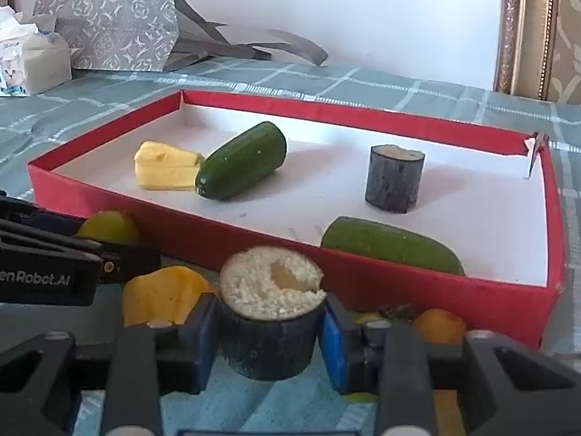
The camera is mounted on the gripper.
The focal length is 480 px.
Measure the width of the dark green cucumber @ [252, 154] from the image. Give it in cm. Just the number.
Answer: 3
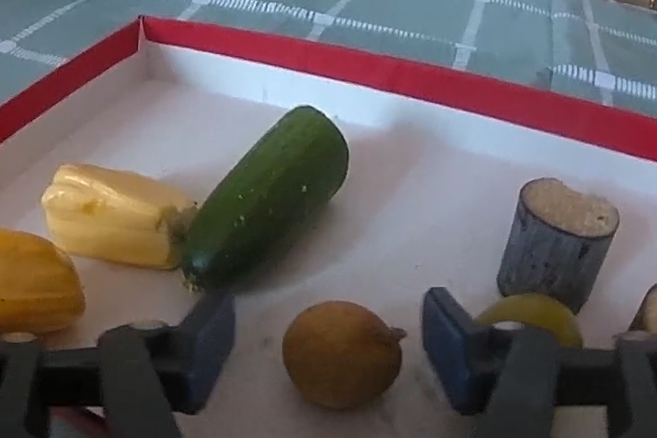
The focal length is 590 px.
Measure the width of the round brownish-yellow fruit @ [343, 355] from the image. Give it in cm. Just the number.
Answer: 3
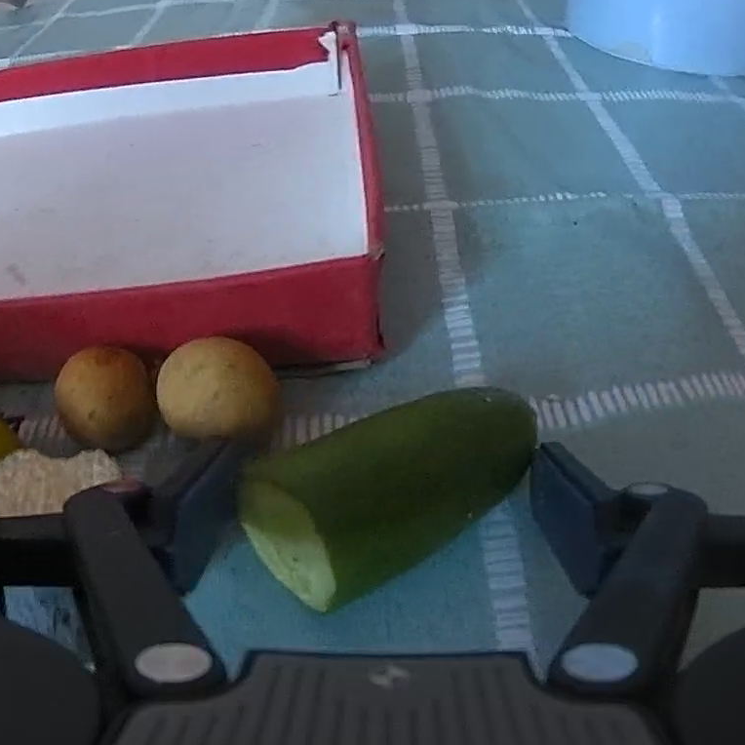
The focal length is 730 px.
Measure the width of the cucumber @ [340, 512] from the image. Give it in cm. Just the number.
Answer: 3
